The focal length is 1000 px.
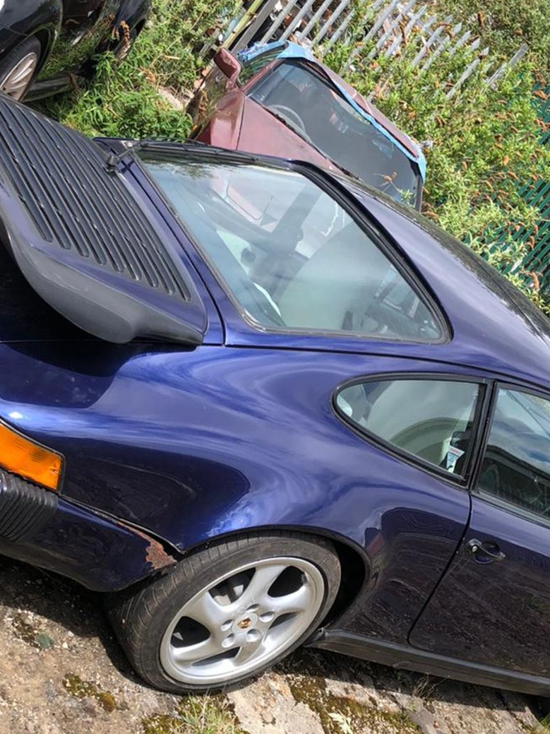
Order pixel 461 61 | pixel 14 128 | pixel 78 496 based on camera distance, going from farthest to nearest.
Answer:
pixel 461 61 → pixel 14 128 → pixel 78 496

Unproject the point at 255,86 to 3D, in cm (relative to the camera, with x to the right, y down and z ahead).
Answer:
(-13, -187, 695)

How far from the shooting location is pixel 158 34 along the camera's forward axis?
28.3 feet

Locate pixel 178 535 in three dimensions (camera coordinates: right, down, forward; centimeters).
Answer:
(-26, 45, 263)

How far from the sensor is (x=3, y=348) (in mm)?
2501

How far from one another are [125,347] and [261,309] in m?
0.53

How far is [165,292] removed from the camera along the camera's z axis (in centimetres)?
271

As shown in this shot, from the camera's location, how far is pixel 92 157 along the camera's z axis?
3332 mm

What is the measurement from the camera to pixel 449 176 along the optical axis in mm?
8669

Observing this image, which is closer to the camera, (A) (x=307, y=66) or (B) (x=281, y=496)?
(B) (x=281, y=496)

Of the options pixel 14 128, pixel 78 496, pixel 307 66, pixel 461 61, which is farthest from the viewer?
pixel 461 61

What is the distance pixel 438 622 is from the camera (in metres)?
3.46

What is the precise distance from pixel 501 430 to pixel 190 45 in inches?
271

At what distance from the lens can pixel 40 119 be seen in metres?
3.33

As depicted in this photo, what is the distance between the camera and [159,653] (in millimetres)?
2823

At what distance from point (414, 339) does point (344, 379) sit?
0.39 m

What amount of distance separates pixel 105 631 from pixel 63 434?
2.76ft

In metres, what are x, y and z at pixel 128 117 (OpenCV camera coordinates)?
(-1.01, -1.70, 7.12)

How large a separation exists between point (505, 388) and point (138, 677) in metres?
1.57

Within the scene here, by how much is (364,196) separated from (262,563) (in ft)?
5.55

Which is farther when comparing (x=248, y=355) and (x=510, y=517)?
(x=510, y=517)

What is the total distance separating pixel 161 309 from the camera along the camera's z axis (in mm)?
2613

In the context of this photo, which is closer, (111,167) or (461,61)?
(111,167)
